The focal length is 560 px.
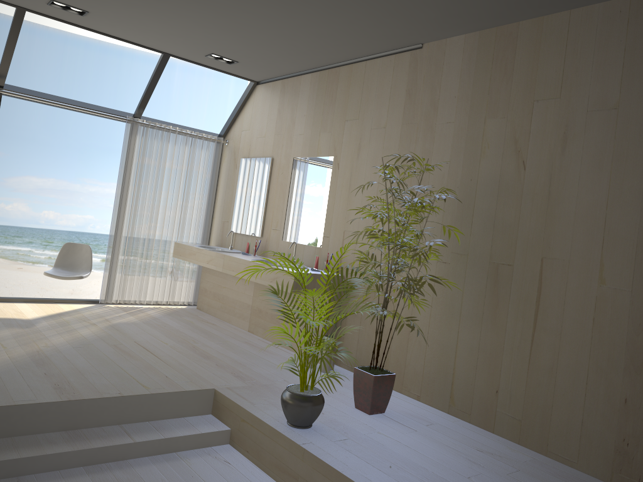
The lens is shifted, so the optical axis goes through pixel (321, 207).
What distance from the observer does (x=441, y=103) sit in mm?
4277

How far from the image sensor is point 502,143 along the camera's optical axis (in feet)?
12.5

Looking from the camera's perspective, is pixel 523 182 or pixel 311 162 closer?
pixel 523 182

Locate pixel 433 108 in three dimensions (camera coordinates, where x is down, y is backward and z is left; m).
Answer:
(-0.77, -4.33, -0.87)

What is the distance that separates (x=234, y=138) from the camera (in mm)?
6768

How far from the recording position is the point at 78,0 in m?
4.59

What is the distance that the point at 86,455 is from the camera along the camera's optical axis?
2963mm

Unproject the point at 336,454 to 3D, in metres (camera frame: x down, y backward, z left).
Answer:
(1.29, -2.91, -0.08)

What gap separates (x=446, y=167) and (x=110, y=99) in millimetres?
13696

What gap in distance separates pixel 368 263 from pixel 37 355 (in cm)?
244

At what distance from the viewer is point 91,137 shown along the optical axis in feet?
50.8

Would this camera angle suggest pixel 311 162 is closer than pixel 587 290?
No

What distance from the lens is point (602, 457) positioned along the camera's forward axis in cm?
305

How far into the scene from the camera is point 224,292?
621cm

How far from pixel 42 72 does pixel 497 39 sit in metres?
14.2

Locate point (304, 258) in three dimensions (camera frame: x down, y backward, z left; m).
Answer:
(0.49, -5.37, 0.16)

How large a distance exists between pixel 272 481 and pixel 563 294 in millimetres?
2008

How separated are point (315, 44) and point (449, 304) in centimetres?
251

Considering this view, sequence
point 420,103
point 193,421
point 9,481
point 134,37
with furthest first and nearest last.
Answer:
point 134,37 > point 420,103 > point 193,421 > point 9,481

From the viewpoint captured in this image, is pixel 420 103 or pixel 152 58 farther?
pixel 152 58

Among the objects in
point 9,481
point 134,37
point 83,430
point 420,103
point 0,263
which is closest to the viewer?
point 9,481

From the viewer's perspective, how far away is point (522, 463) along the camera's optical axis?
3132 millimetres

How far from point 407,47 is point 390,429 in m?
2.97
